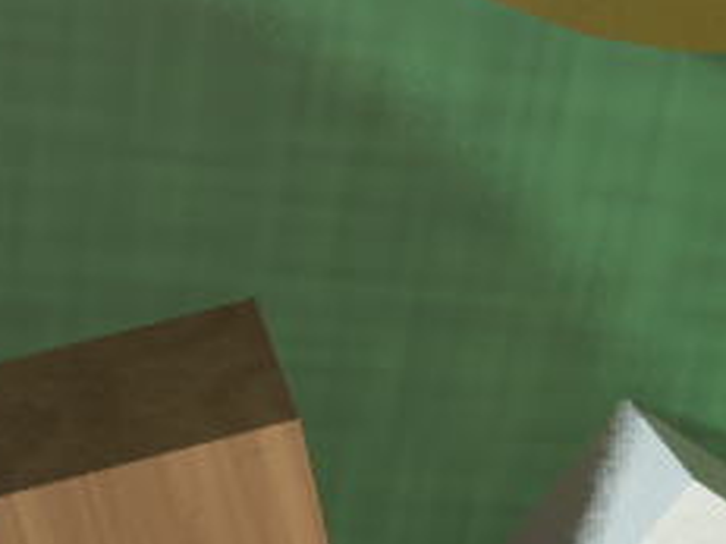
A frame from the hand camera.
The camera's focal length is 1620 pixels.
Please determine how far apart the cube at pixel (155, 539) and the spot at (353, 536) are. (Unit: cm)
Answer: 3.9 cm
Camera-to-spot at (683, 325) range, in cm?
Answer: 16.6 cm
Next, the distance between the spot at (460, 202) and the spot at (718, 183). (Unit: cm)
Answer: 2.6 cm
